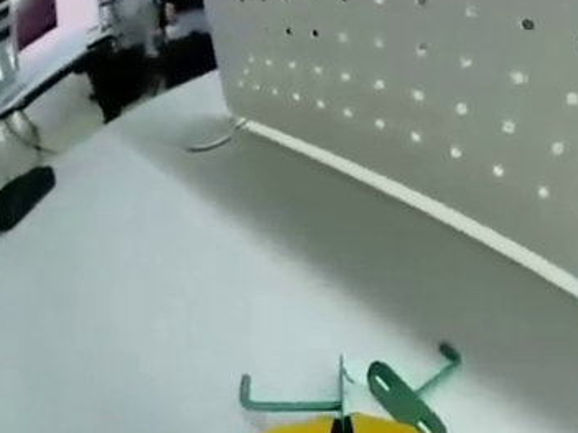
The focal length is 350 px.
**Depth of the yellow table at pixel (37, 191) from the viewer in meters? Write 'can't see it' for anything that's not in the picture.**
can't see it

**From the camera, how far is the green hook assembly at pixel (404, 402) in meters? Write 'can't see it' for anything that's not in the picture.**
0.114m

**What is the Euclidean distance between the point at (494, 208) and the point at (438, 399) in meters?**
0.107m

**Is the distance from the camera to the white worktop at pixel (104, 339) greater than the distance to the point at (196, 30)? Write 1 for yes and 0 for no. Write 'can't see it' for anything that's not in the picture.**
0

